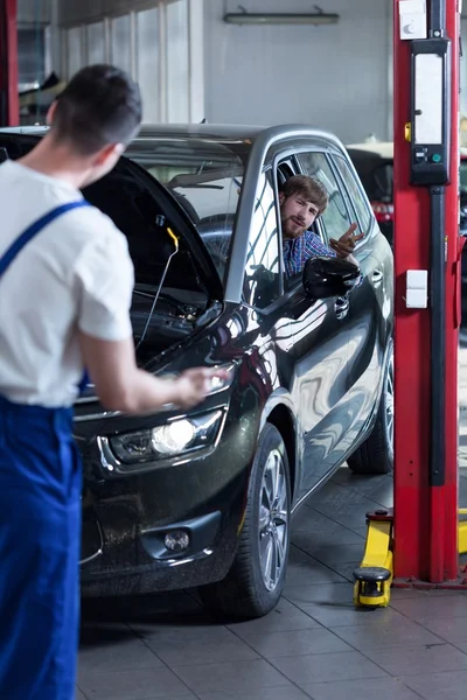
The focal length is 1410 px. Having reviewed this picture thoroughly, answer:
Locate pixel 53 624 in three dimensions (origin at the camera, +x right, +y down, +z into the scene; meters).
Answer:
(-0.39, 0.59, 3.04)

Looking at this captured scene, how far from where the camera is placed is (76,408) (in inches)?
180

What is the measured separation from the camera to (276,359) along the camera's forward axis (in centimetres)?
511

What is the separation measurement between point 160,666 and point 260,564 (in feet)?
1.81

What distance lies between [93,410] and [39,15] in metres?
17.7

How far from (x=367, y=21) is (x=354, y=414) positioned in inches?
821

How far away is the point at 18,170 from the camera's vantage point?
2.93 metres

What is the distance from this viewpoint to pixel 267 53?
84.7 ft

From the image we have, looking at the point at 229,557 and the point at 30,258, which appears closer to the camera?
the point at 30,258

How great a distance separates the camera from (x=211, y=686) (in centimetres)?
442

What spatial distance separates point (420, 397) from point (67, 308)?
2.72 metres

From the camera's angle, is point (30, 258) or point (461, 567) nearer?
point (30, 258)

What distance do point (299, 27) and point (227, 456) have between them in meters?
22.2

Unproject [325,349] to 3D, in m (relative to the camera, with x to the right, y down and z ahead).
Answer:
(0.37, 0.00, 5.73)

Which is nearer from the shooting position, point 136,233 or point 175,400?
point 175,400

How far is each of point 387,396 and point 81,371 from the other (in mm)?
4302

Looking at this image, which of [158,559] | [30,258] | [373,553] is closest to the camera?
[30,258]

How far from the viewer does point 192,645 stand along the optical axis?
4789 millimetres

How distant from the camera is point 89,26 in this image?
22.6 meters

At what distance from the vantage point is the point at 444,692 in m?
4.35

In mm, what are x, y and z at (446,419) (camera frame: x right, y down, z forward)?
(802, 261, 5297)

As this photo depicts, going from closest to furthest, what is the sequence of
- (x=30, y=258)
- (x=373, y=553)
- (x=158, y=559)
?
(x=30, y=258) < (x=158, y=559) < (x=373, y=553)

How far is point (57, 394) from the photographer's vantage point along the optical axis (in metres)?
2.93
